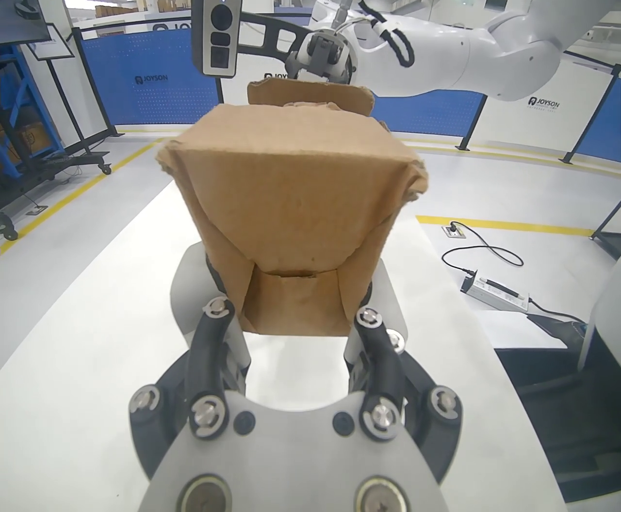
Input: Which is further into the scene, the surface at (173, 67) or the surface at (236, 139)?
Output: the surface at (173, 67)
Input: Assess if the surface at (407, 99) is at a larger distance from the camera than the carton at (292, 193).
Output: yes
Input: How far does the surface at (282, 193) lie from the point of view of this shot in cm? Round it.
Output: 7 centimetres
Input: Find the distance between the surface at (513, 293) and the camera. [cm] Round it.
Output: 105 centimetres
